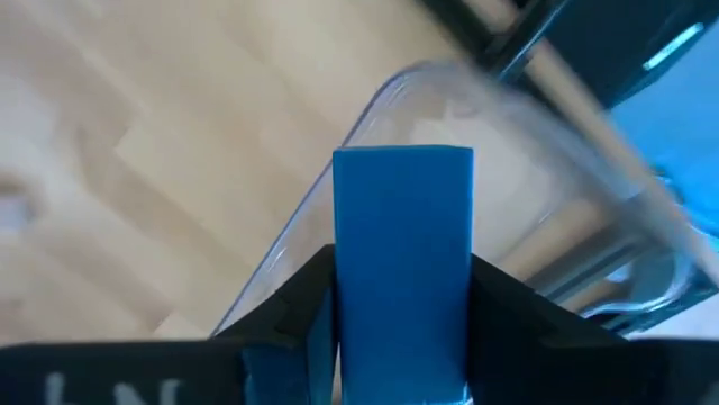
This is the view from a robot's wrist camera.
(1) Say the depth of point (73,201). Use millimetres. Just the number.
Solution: 323
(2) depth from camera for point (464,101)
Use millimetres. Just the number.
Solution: 251
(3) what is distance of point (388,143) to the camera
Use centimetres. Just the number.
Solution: 26.8
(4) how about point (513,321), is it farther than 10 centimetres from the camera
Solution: No.
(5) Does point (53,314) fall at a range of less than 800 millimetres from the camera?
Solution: Yes.
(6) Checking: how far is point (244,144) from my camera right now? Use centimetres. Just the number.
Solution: 28.4
